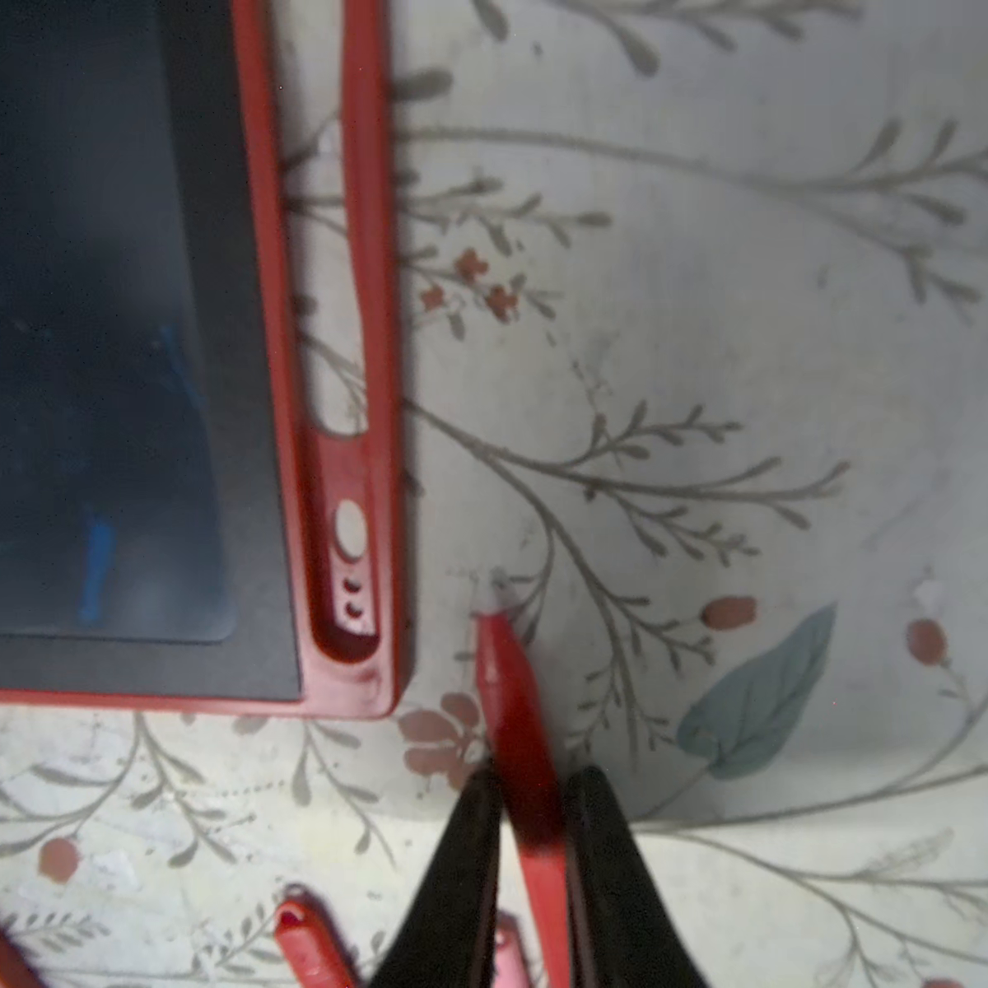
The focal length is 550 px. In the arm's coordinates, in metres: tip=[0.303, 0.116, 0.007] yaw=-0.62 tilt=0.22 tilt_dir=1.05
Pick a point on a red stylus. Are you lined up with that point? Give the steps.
Red stylus: at (510, 694)
Going straight down, the gripper lands at: (547, 799)
Gap right in the picture ≈ -0.007 m
Gap up in the picture ≈ 0.021 m
Picture right, in the arm's axes = (cos(yaw), sin(yaw)) = (cos(-0.62), sin(-0.62)) = (0.814, -0.581)
Picture up, in the arm's axes = (-sin(yaw), cos(yaw)) = (0.581, 0.814)
Move = gap right · picture right + gap up · picture up = -0.007 · (0.814, -0.581) + 0.021 · (0.581, 0.814) = (0.007, 0.021) m
Target = tip + move = (0.303, 0.116) + (0.007, 0.021) = (0.310, 0.137) m
Length of the move = √(0.007² + 0.021²) = 0.022 m
Lined up (within 0.02 m)? 0.022 ≥ 0.02, so no
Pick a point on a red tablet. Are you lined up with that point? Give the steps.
Red tablet: at (65, 482)
Going straight down, the gripper lands at: (547, 799)
Gap right in the picture ≈ -0.070 m
Gap up in the picture ≈ 0.053 m
Picture right, in the arm's axes = (cos(yaw), sin(yaw)) = (cos(-0.62), sin(-0.62)) = (0.814, -0.581)
Picture up, in the arm's axes = (-sin(yaw), cos(yaw)) = (0.581, 0.814)
Move = gap right · picture right + gap up · picture up = -0.070 · (0.814, -0.581) + 0.053 · (0.581, 0.814) = (-0.026, 0.084) m
Target = tip + move = (0.303, 0.116) + (-0.026, 0.084) = (0.277, 0.200) m
Length of the move = √((-0.026)² + 0.084²) = 0.088 m
Lined up (within 0.02 m)? 0.088 ≥ 0.02, so no
